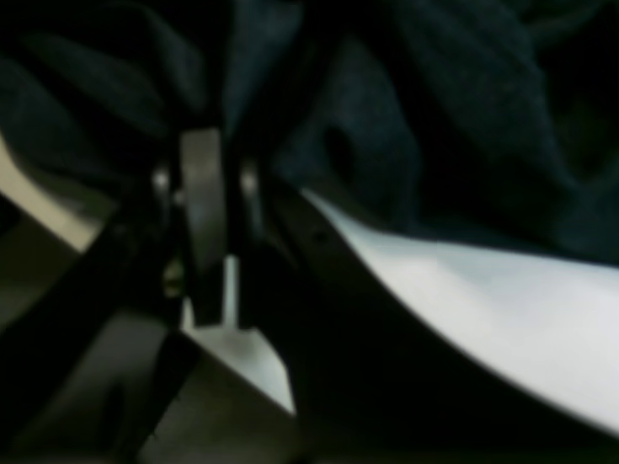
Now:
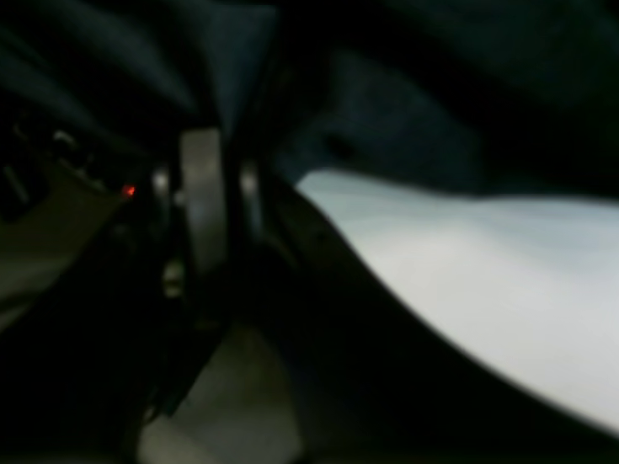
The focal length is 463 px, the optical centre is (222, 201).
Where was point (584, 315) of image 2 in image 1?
hidden
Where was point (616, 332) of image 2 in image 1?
hidden
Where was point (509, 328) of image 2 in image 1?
hidden
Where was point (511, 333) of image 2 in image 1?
hidden
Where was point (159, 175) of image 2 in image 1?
on the gripper
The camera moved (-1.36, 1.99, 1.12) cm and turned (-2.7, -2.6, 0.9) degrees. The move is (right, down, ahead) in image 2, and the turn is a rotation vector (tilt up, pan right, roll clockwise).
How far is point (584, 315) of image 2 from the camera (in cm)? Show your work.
In image 1: hidden, so can't triangulate
Depth ≈ 13.3 cm
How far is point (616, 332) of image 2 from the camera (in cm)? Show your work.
In image 1: hidden, so can't triangulate
Depth ≈ 13.1 cm
